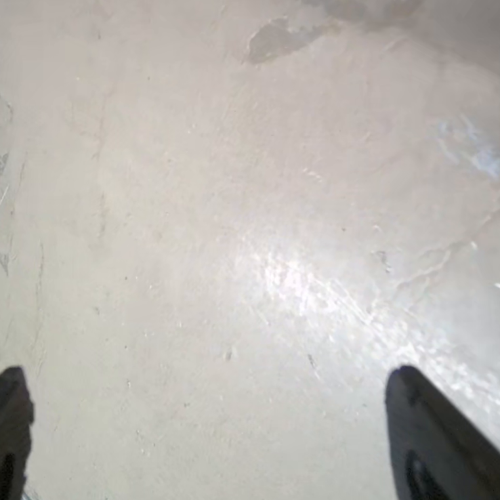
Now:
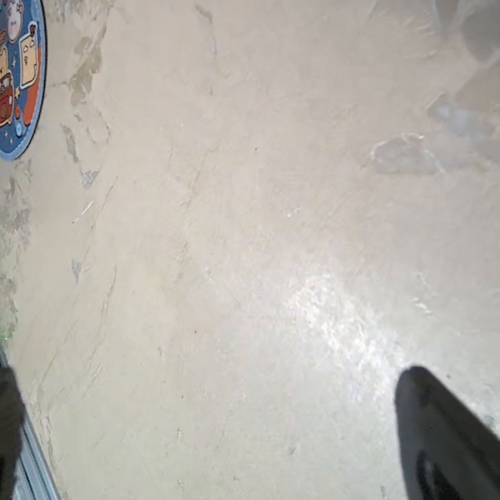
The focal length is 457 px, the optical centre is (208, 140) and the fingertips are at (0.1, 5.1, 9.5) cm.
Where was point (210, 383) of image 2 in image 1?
[147, 322]
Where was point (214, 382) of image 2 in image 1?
[151, 320]
